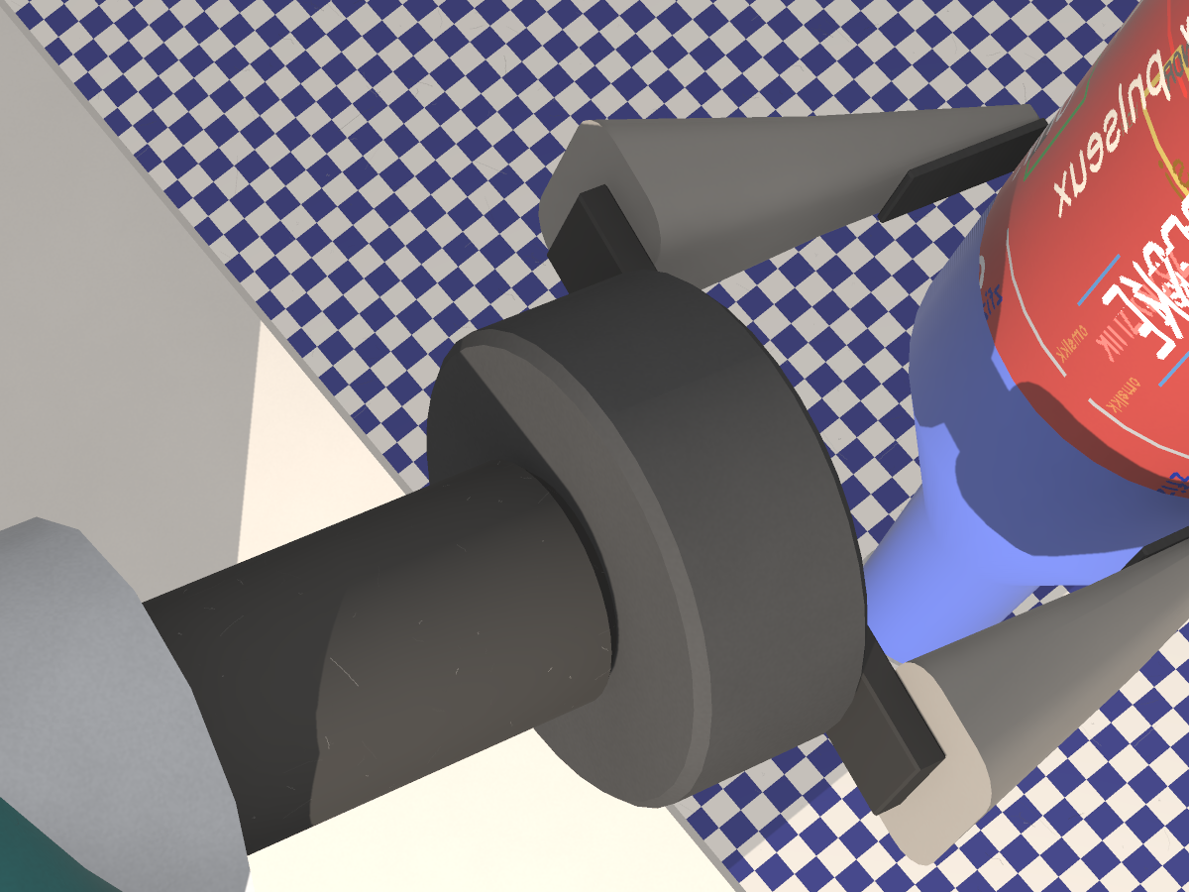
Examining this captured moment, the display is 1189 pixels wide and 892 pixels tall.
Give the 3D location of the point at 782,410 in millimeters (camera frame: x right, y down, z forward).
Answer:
(29, -5, 575)

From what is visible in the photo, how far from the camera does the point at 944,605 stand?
29.01 inches

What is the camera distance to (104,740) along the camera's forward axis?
524mm

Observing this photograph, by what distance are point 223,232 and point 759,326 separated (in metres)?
0.263

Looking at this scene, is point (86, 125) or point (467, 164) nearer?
point (86, 125)

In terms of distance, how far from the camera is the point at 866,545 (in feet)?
5.515

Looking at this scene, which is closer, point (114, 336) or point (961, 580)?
point (961, 580)

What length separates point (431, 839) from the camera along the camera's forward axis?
85.6cm

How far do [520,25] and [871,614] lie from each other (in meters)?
1.056

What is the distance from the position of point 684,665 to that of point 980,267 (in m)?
0.114

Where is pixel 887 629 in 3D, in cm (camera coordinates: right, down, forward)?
(6.0, 3.8, 75.7)

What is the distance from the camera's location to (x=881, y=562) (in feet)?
2.465

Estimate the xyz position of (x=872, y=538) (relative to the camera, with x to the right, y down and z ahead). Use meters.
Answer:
(0.126, 0.042, 1.682)

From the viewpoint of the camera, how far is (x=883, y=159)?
640 mm

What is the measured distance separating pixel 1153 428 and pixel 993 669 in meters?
0.057

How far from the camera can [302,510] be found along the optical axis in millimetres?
885

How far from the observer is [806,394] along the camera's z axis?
1.707 m

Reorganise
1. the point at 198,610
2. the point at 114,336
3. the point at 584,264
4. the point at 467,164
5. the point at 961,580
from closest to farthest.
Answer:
the point at 198,610
the point at 584,264
the point at 961,580
the point at 114,336
the point at 467,164

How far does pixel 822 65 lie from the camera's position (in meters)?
1.758

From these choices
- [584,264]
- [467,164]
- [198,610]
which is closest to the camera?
[198,610]

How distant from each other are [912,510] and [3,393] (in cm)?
26.9

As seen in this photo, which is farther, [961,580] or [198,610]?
[961,580]

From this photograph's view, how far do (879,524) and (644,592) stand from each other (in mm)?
1117
